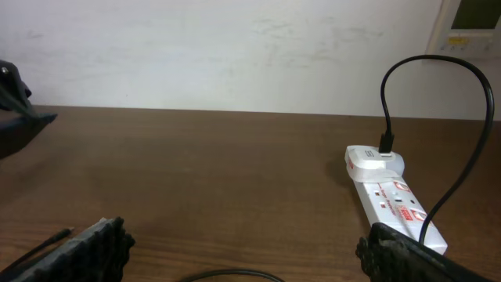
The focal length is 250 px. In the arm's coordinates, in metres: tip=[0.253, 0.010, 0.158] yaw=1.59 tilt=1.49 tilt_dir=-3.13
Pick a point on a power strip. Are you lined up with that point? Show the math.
Power strip: pixel (388, 192)
Spot straight below the gripper: below the image
Gap right in the image: about 0.183 m
Gap up in the image: about 0.193 m
Image right, in the arm's axes = (cos(yaw), sin(yaw)) = (cos(1.59), sin(1.59)) = (-0.019, 1.000)
Image up, in the arm's axes = (-sin(yaw), cos(yaw)) = (-1.000, -0.019)
Move = gap right * image right + gap up * image up = 0.183 * (-0.019, 1.000) + 0.193 * (-1.000, -0.019) = (-0.196, 0.179) m
Target = tip + move = (0.253, 0.010) + (-0.196, 0.179) = (0.057, 0.189) m
Distance to move = sqrt((-0.196)^2 + 0.179^2) = 0.265 m
Lined up (within 0.02 m)? 0.265 >= 0.02, so no
